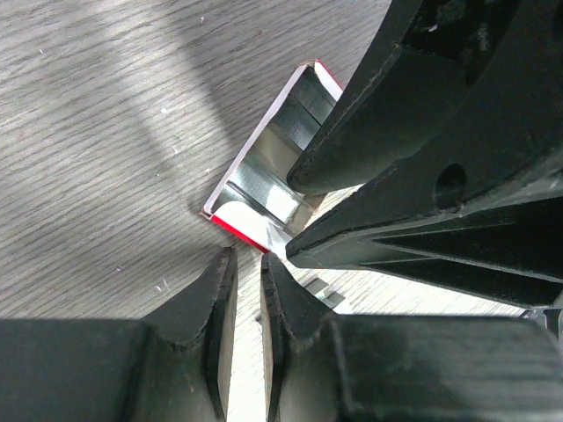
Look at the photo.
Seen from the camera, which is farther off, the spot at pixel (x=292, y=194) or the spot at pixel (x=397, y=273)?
the spot at pixel (x=292, y=194)
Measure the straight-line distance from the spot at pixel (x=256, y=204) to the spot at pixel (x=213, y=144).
2.9 cm
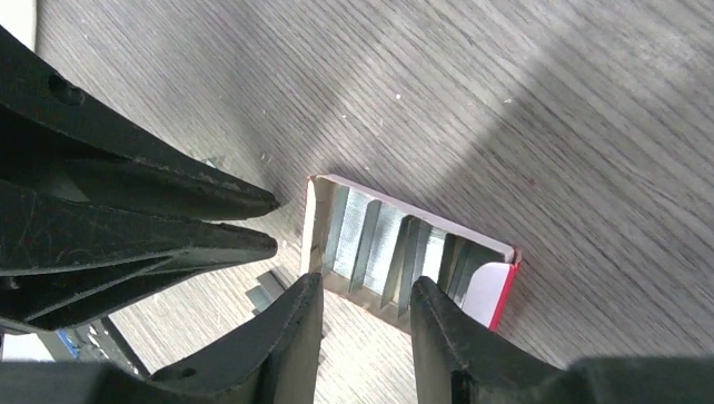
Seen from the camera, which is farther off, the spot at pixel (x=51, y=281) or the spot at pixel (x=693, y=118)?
the spot at pixel (x=51, y=281)
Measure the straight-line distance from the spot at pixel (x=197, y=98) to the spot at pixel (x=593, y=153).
14.7 cm
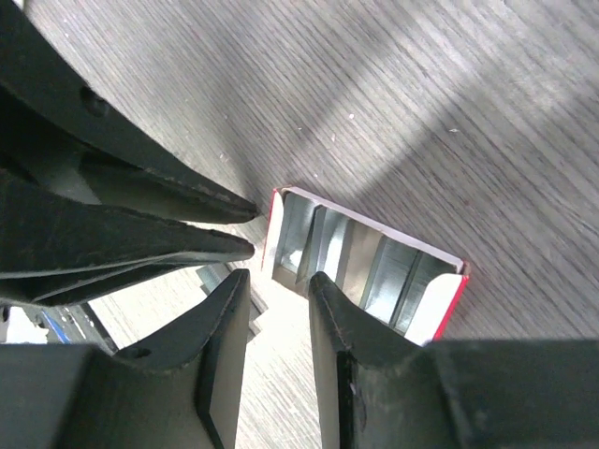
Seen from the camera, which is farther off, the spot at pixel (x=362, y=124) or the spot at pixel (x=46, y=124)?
the spot at pixel (x=362, y=124)
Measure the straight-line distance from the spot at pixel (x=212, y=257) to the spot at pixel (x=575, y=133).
11.9 cm
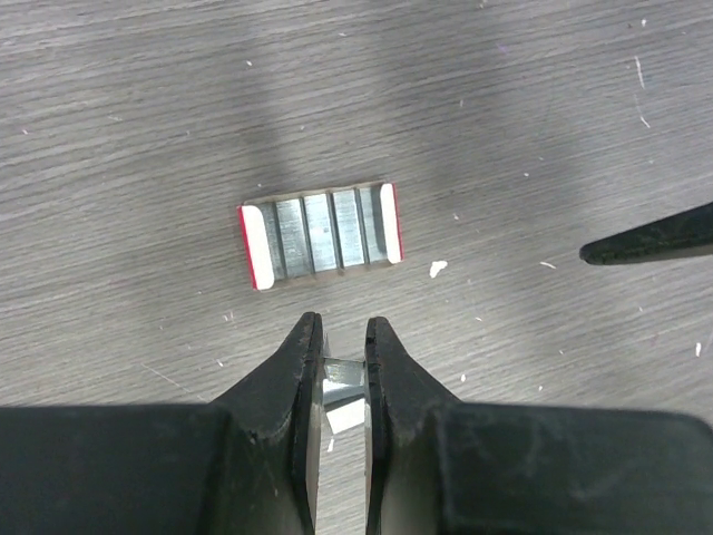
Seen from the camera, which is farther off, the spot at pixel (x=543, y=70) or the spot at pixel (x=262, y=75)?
the spot at pixel (x=543, y=70)
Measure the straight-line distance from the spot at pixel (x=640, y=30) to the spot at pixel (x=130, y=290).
28.8 cm
